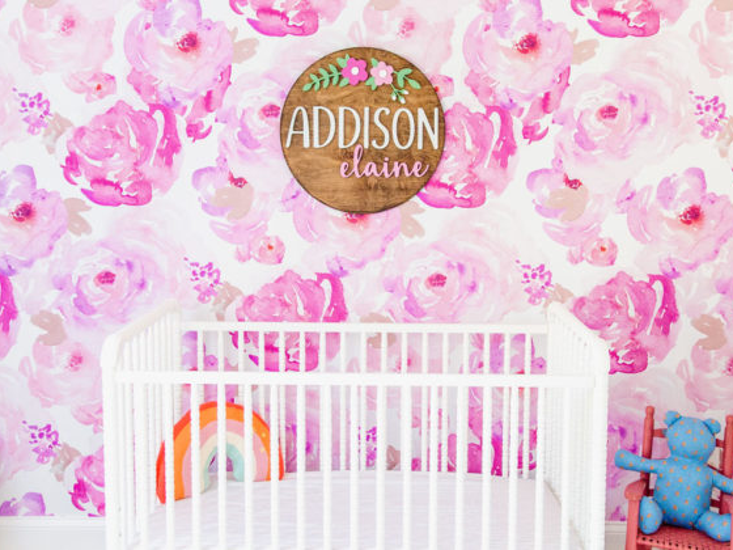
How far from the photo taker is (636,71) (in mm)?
2472

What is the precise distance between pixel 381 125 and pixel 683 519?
1.41m

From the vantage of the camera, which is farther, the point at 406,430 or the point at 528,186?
the point at 528,186

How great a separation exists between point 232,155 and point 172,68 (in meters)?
0.32

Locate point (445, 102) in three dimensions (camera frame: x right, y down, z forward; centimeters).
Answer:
(24, -53, 250)

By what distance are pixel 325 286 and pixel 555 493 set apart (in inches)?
36.2

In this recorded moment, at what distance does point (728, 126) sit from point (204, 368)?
1.78 meters

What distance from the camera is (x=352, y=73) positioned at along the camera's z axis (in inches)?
98.2

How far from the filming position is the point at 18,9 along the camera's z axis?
2519mm

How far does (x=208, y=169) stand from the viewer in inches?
100

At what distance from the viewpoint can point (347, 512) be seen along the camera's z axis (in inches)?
84.2

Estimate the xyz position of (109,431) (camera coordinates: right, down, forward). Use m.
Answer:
(-0.59, 0.36, 1.89)

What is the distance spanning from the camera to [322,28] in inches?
98.5

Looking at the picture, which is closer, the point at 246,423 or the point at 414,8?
the point at 246,423

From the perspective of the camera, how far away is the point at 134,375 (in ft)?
6.17

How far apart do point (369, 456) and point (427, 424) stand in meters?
0.22

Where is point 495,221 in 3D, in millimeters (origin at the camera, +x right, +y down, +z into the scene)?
(399, -164, 2533)

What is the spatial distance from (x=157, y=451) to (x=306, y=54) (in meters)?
1.26

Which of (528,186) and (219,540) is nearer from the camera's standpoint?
(219,540)

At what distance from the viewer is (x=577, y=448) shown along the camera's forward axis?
6.78 feet

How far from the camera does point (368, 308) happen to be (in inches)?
101
